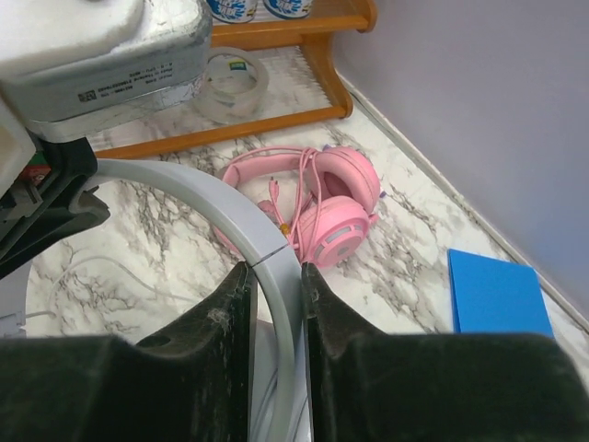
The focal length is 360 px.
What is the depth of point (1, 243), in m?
0.125
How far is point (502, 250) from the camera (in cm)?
58.9
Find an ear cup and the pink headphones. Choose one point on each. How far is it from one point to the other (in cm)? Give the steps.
Ear cup: pixel (344, 225), depth ≈ 42.1 cm
Pink headphones: pixel (326, 232), depth ≈ 41.3 cm
Difference across the image ≈ 2.4 cm
Depth difference = 42.1 − 41.3 = 0.8 cm
Distance = √(difference across the image² + depth difference²) = √(2.4² + 0.8²) = 2.5 cm
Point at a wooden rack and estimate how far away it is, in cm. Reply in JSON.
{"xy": [332, 16], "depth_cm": 50.1}
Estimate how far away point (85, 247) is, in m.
0.428
